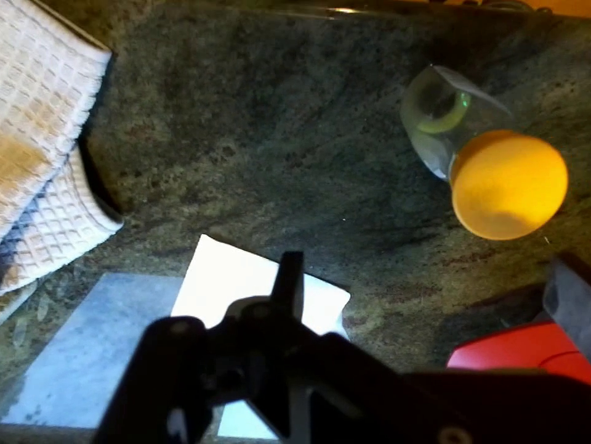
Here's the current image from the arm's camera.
1. Depth estimate for pixel (435, 47), please. Report lengths in centimetres. Roughly is fine. Tell me briefly.
Looks like 34 centimeters.
2. Depth check: which is nearer the camera, pixel (111, 172) or pixel (152, 309)? Tell me briefly.
Pixel (111, 172) is closer to the camera.
3. What is the distance between the camera and the napkin seen at (227, 272)? Report lengths in centimetres. Roughly is fine. Tell me briefly.
It's roughly 46 centimeters from the lens.
4. What's the depth to pixel (487, 251)? Report lengths in centimetres. Roughly is fine. Tell me briefly.
That's 42 centimeters.
5. What is the Euclidean distance between the napkin seen at (227, 272) and pixel (345, 36)? Report lengths in centimetres. Roughly is fine. Tell me briefly.
Around 25 centimeters, point to point.
6. Compute the depth of pixel (166, 36) in camera coordinates. Report lengths in centimetres. Roughly is fine. Tell me briefly.
36 centimeters.
7. Tell me the distance from the camera to pixel (420, 176). Report lengths in centimetres. Roughly is fine. Tell me briefly.
Estimated at 39 centimeters.
